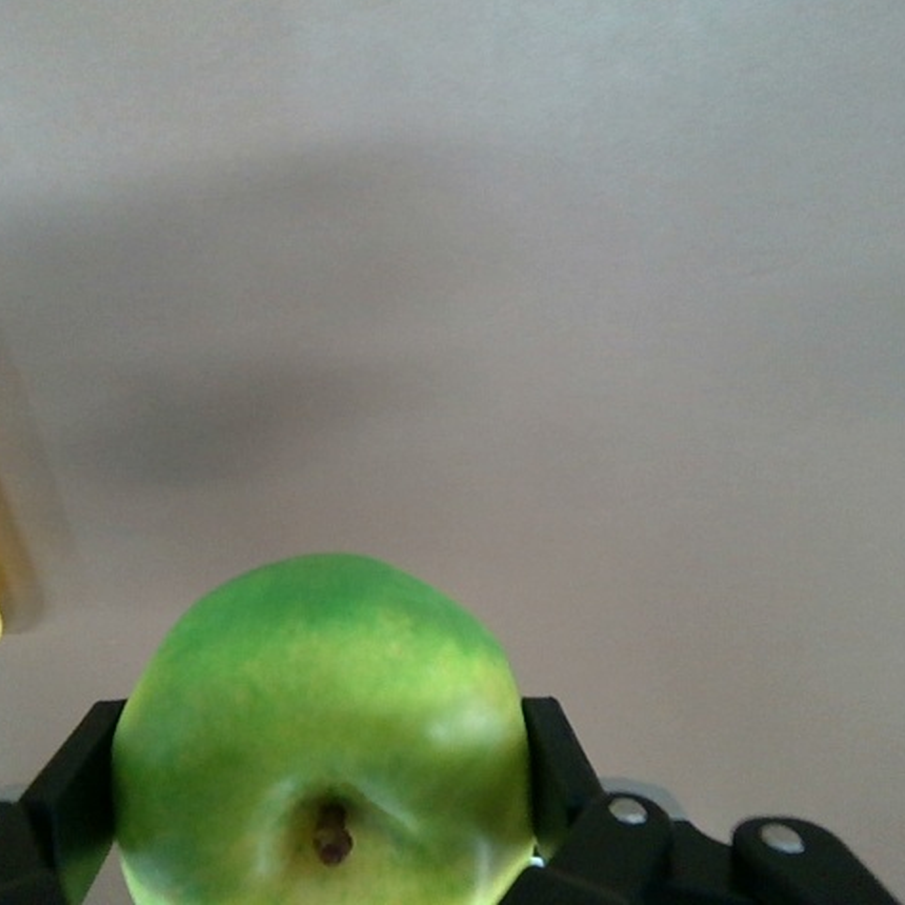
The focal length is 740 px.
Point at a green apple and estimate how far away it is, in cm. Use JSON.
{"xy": [322, 742], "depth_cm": 12.0}
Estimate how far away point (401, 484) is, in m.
0.49
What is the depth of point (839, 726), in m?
0.55
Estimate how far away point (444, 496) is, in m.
0.49
